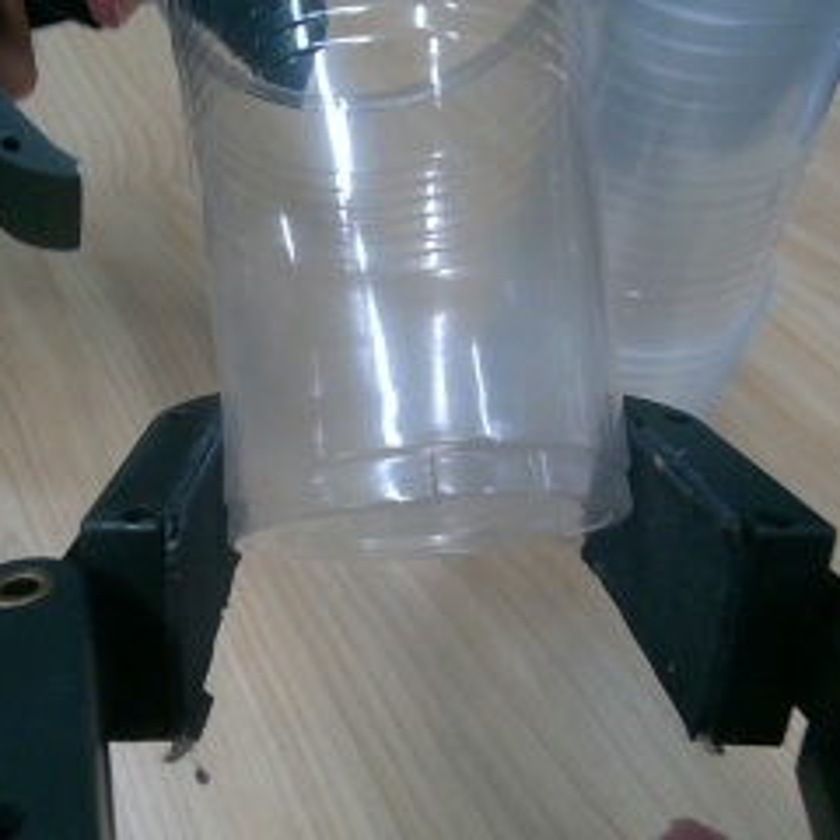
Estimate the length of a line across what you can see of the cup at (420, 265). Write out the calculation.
True size ≈ 4.4 cm
Endpoints: (212, 287), (595, 247)
Size in pixels = √((595 - 212)² + (287 - 247)²) = 385 px
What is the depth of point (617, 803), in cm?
20.4
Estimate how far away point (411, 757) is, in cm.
21.3
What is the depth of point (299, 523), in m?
0.08
